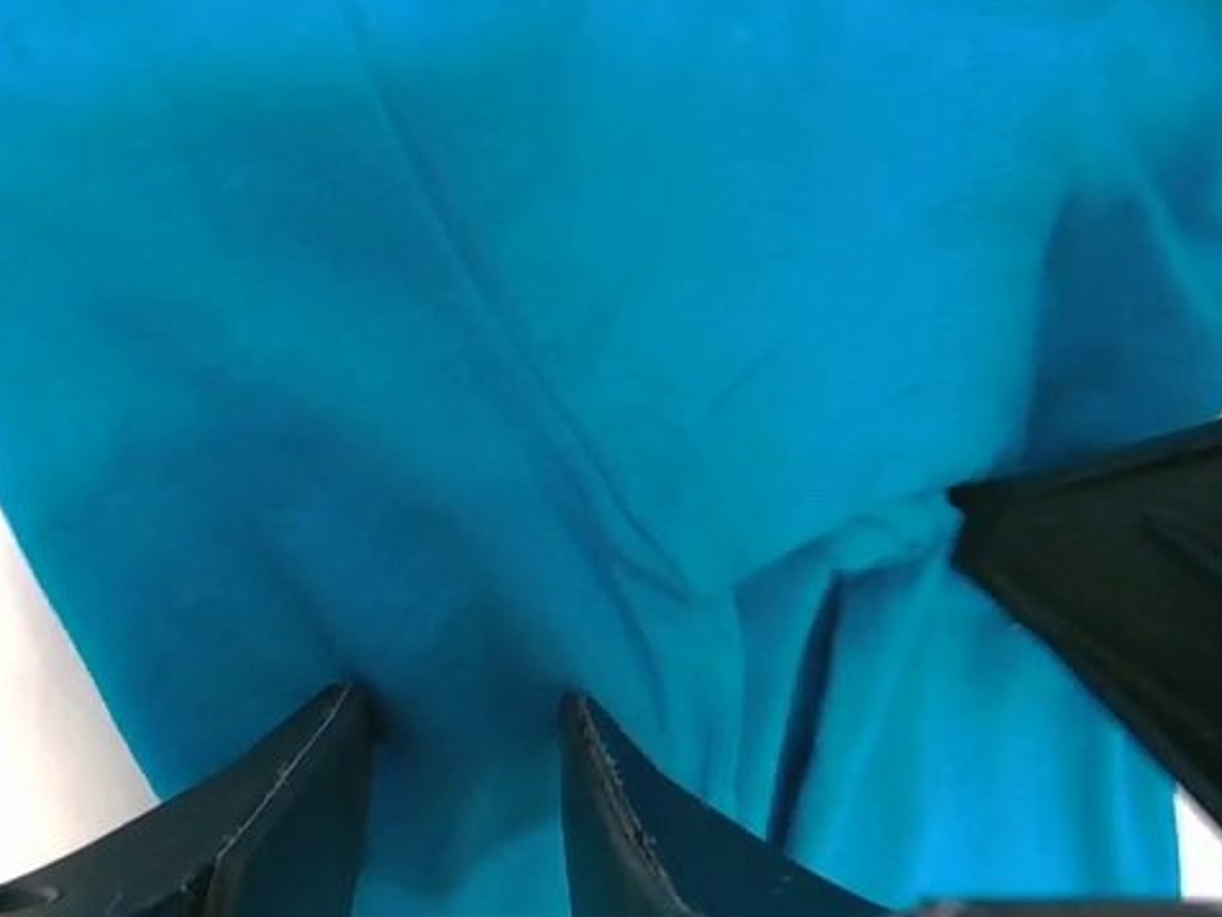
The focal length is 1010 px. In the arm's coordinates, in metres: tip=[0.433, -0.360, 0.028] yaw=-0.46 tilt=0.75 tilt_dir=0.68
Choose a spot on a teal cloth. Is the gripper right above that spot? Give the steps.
Teal cloth: pixel (480, 344)
Going straight down, the gripper lands at: (457, 713)
Offset right in the picture ~ 0.004 m
Offset up in the picture ~ 0.053 m
Picture right, in the arm's axes = (cos(yaw), sin(yaw)) = (cos(-0.46), sin(-0.46)) = (0.896, -0.444)
Picture up, in the arm's axes = (-sin(yaw), cos(yaw)) = (0.444, 0.896)
Move = offset right * picture right + offset up * picture up = 0.004 * (0.896, -0.444) + 0.053 * (0.444, 0.896) = (0.027, 0.046) m
Target = tip + move = (0.433, -0.360) + (0.027, 0.046) = (0.460, -0.314) m
Distance to move = sqrt(0.027**2 + 0.046**2) = 0.053 m
Lined up (within 0.02 m)? 0.053 >= 0.02, so no
